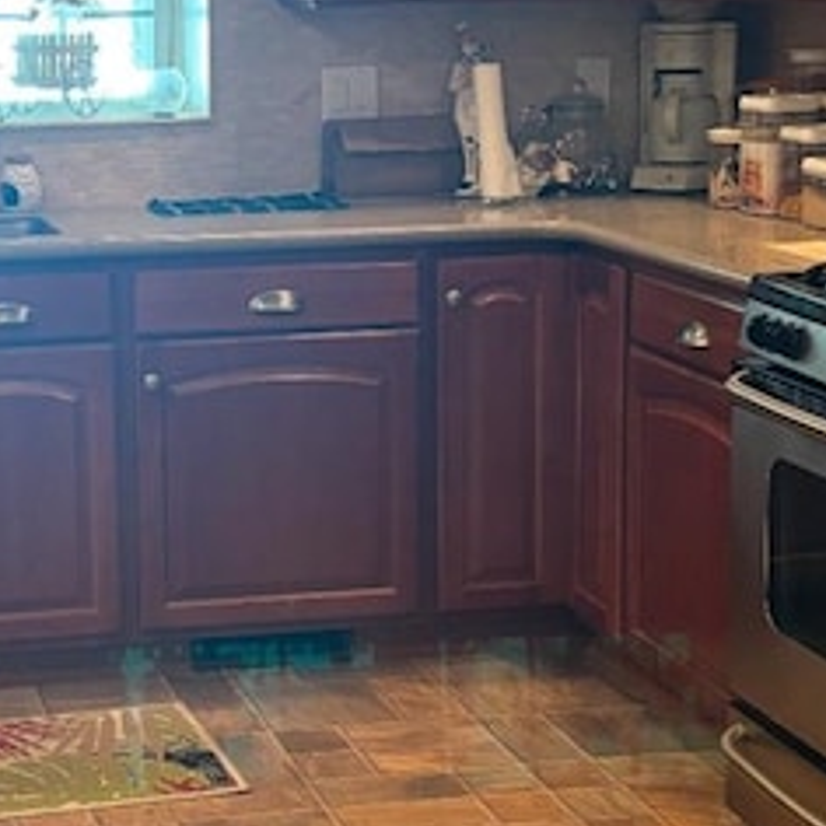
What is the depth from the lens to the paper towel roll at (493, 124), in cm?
480.9
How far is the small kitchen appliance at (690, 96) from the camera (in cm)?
486.7
